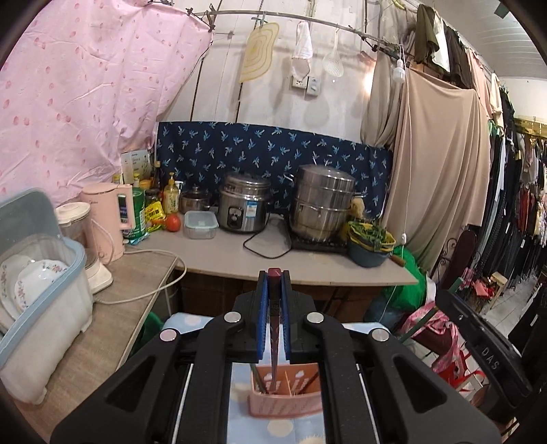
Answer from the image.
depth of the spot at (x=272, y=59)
Roughly 1008 mm.
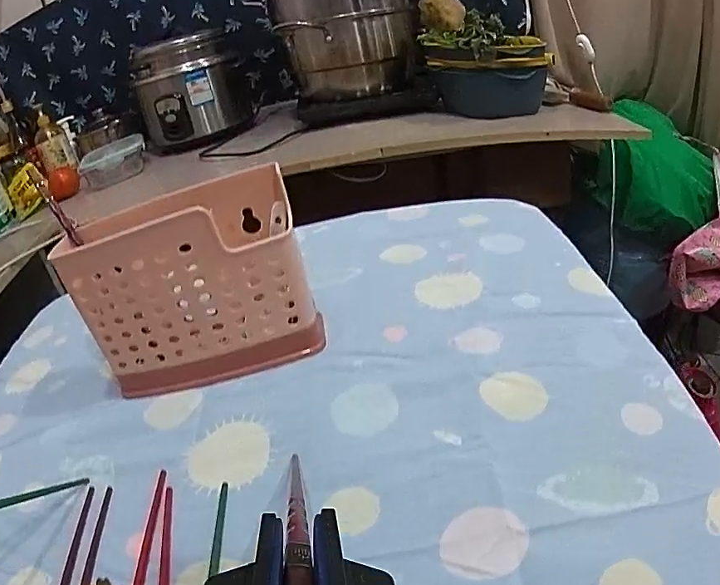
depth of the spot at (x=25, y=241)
Roughly 722 mm.
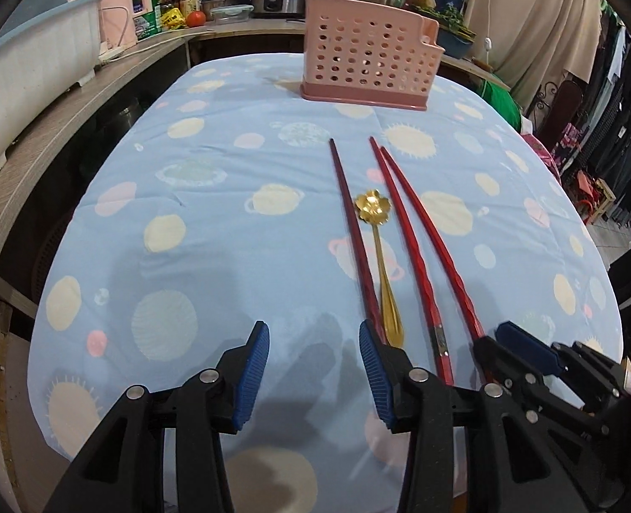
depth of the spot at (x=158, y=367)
Roughly 121 mm.
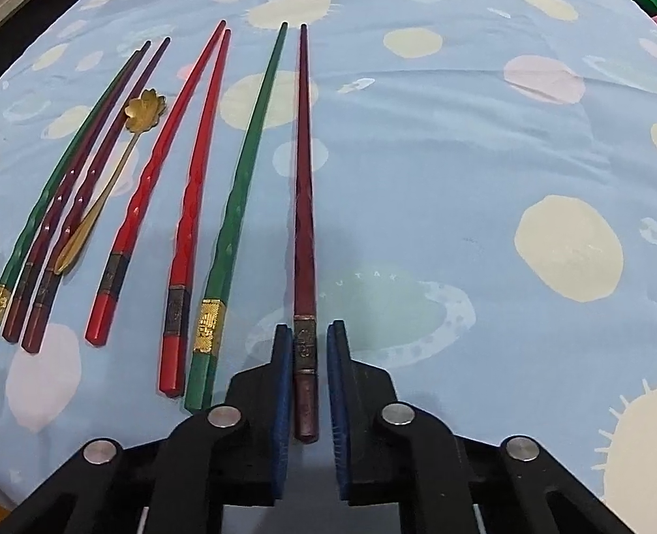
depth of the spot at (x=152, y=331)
Roughly 139 mm.
